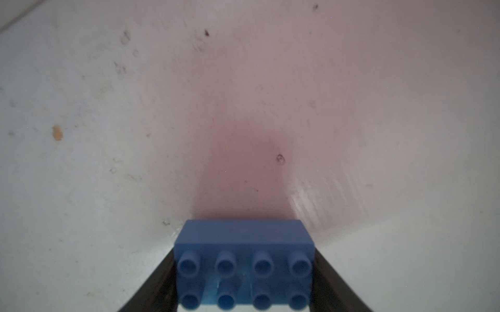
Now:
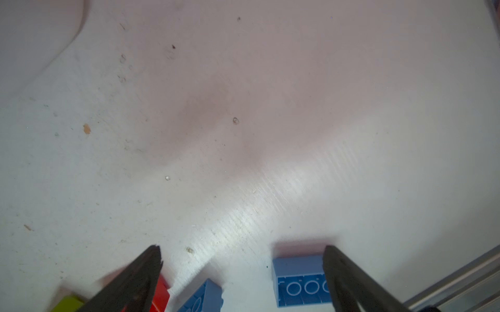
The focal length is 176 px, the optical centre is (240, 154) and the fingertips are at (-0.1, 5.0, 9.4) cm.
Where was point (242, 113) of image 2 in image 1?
[293, 149]
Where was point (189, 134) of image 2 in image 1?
[208, 166]
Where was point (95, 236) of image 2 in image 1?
[52, 281]
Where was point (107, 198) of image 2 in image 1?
[75, 235]
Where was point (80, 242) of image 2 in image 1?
[30, 286]
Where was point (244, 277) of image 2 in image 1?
out of view
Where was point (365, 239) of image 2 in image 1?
out of view
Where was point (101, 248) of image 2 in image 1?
[58, 298]
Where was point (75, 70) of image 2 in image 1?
[50, 44]
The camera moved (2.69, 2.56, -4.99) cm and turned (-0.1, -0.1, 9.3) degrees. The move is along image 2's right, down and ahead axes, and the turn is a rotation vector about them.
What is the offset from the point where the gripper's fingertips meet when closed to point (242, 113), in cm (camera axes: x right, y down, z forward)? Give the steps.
In image 1: (293, 149)
Lens distortion: small
With the camera's turn undone = (293, 149) rotated by (0.1, 0.1, -9.3) degrees = (292, 140)
Disparity in x = 292 - 242 = 50 px
Pixels from centre = 292 - 240 = 52 px
Depth = (focal length * move right - pixels from centre * move ahead) / disparity = (176 * 2.69 - 52 * (-4.99)) / 50 = (473.44 - (-259.48)) / 50 = 732.92 / 50 = 14.7 cm
Right of the camera ~ 0.1 cm
Down from the camera ~ -3.2 cm
Offset = (right, down, depth) - fingertips = (0.1, -3.2, 14.7) - (-0.1, 5.0, 9.4) = (0.2, -8.2, 5.3) cm
Between the fingers? no
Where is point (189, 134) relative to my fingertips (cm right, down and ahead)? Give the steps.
In image 1: (208, 166)
Lens distortion: small
With the camera's turn undone = (208, 166) rotated by (0.1, 0.1, -9.3) degrees = (211, 171)
Disparity in y = 171 - 134 = 37 px
Pixels from centre = 171 - 154 = 17 px
Depth = (focal length * move down - pixels from centre * move ahead) / disparity = (176 * 2.56 - 17 * (-4.99)) / 37 = (450.56 - (-84.83)) / 37 = 535.39 / 37 = 14.5 cm
Right of the camera = (x - centre x) * depth / focal length = (189 - 240) * 14.5 / 176 = -4.2 cm
Down from the camera = (y - centre y) * depth / focal length = (134 - 154) * 14.5 / 176 = -1.6 cm
Offset = (right, down, depth) - fingertips = (-4.2, -1.6, 14.5) - (-0.1, 5.0, 9.4) = (-4.1, -6.6, 5.1) cm
Between the fingers? no
